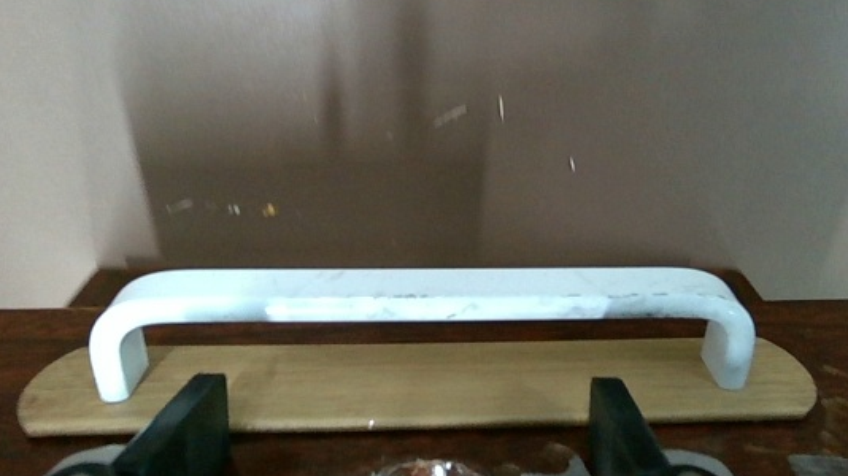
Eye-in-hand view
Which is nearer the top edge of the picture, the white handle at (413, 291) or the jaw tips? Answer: the white handle at (413, 291)
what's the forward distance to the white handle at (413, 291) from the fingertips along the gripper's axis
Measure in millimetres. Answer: 12 millimetres
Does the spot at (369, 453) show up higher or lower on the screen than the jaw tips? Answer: lower
